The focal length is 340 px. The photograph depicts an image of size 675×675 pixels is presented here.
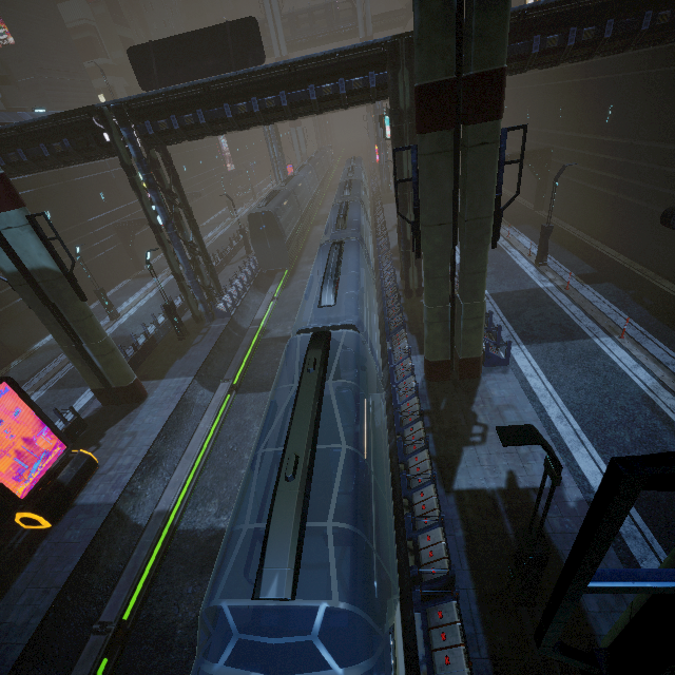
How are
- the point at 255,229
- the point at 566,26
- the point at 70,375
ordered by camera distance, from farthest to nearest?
the point at 255,229
the point at 70,375
the point at 566,26

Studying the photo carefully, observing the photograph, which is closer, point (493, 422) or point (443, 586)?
point (443, 586)

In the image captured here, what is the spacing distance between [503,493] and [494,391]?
169 inches

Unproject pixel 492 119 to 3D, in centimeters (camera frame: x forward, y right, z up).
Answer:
(891, 408, 575)

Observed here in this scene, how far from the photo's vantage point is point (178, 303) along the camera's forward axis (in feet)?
85.3

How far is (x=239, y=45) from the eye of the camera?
18641 mm

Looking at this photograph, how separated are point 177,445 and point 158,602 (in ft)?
19.3

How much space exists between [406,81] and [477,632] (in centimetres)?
1901

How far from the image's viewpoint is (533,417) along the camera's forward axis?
11.9 m

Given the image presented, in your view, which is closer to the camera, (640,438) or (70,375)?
(640,438)

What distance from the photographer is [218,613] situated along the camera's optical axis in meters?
9.56

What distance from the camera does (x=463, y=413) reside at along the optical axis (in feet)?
41.2

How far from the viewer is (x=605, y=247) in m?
21.7

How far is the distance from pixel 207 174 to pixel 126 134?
39953 mm

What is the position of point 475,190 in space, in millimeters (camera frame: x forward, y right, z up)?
(9922, 4046, 4325)

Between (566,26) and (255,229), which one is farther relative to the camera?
(255,229)

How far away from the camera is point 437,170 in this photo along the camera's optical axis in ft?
31.8

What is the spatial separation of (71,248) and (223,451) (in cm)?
2465

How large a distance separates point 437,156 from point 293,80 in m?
9.34

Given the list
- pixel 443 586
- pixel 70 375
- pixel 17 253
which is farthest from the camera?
pixel 70 375

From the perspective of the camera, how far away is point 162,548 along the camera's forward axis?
11.2m

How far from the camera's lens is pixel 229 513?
1205 centimetres

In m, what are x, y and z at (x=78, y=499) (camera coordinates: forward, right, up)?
(12.30, -9.44, -5.90)
